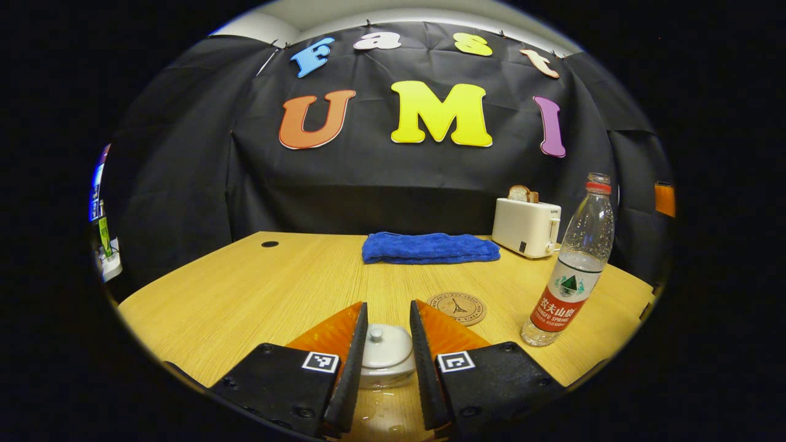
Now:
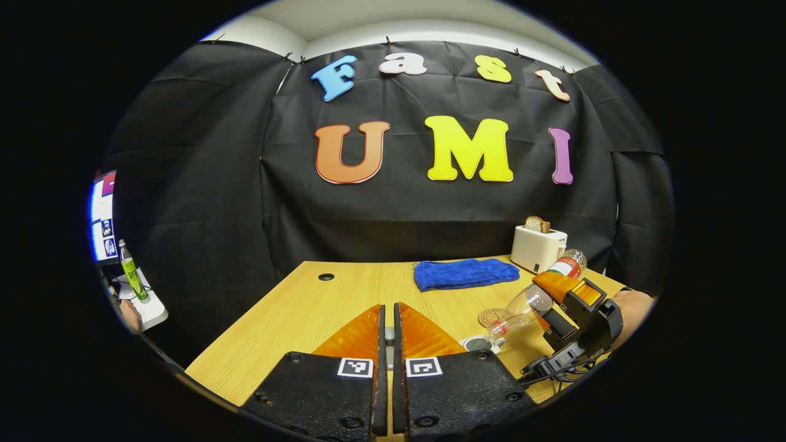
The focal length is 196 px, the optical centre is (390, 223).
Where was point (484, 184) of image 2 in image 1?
[458, 148]
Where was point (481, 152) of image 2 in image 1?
[453, 115]
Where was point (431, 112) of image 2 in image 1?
[400, 78]
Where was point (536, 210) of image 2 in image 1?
[523, 182]
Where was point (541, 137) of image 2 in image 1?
[526, 105]
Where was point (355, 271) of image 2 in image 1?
[303, 240]
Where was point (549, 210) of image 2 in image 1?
[539, 185]
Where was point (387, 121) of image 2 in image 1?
[354, 89]
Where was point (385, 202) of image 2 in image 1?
[343, 167]
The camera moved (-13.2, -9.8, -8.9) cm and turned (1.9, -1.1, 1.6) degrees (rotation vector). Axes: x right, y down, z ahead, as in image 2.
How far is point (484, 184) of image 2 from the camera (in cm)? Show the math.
Match in image 1: (458, 148)
Lens distortion: too large to triangulate
Depth by eye ≈ 66.4 cm
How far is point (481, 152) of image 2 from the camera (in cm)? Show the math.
Match in image 1: (453, 115)
Lens distortion: too large to triangulate
Depth by eye ≈ 64.6 cm
